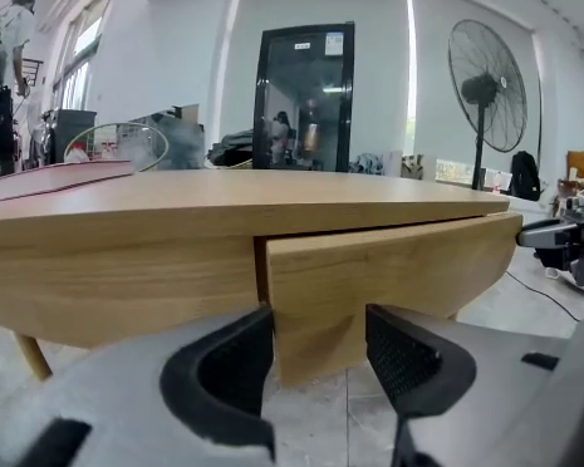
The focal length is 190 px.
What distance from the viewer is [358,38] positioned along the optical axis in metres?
1.10

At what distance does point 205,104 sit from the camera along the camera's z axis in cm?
140.4

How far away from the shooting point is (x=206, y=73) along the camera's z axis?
1302 mm

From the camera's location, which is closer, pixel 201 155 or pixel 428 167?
pixel 428 167

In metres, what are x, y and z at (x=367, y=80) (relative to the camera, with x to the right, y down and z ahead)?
(0.618, -1.319, 1.241)

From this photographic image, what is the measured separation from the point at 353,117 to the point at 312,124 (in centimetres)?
106.7

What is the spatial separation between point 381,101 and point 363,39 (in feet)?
2.07

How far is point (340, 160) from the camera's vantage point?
2.097 ft

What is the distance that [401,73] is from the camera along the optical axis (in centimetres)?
113.9

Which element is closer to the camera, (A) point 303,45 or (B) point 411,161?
(A) point 303,45

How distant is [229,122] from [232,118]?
0.166 feet

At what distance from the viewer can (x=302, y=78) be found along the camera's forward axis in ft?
1.88

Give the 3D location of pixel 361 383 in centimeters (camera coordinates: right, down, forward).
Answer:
(15.9, 38.6, 39.8)

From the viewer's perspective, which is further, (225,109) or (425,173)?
(225,109)

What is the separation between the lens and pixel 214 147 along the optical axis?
1.29 metres

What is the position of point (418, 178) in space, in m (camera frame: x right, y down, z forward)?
(0.984, -0.416, 1.232)

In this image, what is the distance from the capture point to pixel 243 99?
4.883 ft

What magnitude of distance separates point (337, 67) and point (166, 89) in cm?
186.4

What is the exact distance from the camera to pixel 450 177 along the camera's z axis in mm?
1401

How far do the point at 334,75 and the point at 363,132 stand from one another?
1.04 m

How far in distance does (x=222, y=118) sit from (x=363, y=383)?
6.752ft
